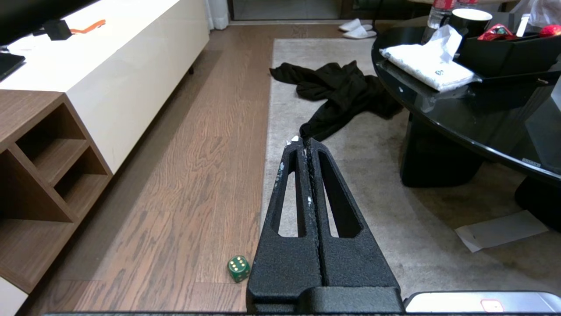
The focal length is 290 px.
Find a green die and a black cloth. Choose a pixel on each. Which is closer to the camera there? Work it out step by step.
Green die: at (239, 269), depth ~ 72.9 cm
Black cloth: at (342, 92), depth ~ 125.7 cm
Depths: 72.9 < 125.7
Closer to the camera: green die
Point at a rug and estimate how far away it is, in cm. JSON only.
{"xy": [376, 184], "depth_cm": 97.5}
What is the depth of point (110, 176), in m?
0.88
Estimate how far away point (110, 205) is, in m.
0.94
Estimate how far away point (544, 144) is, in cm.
48.7
